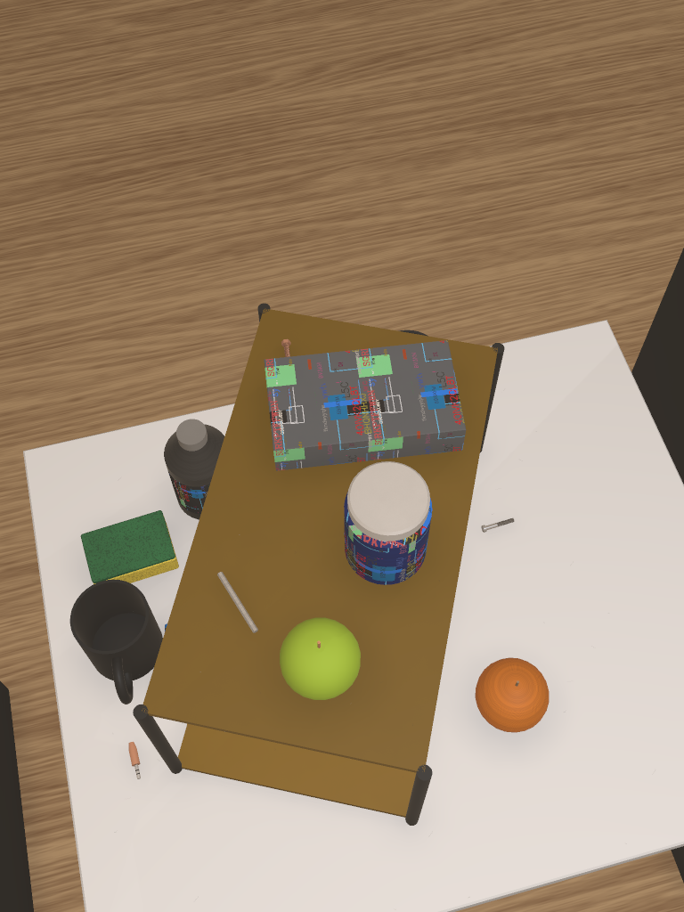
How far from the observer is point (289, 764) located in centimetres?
104.2

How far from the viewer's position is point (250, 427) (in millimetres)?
998

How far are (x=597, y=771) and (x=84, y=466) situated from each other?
25.14 inches

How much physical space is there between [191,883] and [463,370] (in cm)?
54.6

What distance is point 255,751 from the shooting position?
104.8 cm

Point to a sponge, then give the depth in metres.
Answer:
(130, 549), 1.123 metres

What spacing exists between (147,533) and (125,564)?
0.134 ft

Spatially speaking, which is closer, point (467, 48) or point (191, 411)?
point (191, 411)

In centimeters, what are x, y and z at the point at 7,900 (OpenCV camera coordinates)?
(-49.4, 65.7, 157.9)

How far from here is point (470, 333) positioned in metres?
2.242

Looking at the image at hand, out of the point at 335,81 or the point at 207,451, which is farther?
the point at 335,81

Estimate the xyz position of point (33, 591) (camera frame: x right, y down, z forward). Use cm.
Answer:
(-56.9, 25.1, 197.2)

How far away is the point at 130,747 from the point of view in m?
1.050

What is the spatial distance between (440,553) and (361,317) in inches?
54.40

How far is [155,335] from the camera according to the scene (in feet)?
7.368

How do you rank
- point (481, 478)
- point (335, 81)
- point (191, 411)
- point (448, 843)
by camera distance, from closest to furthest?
1. point (448, 843)
2. point (481, 478)
3. point (191, 411)
4. point (335, 81)

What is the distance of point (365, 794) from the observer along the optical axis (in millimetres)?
1028

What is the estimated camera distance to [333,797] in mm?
1027

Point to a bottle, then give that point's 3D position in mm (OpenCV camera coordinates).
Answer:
[192,463], at (-151, 8, 1085)
